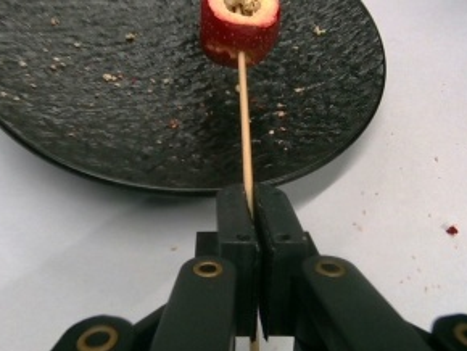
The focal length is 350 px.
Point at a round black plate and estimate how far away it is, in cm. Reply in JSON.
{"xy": [118, 103], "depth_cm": 16.0}
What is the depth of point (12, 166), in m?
0.15
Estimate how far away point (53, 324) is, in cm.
12.4
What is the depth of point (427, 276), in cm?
15.0
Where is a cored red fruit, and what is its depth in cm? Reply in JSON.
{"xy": [239, 21], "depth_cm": 12.9}
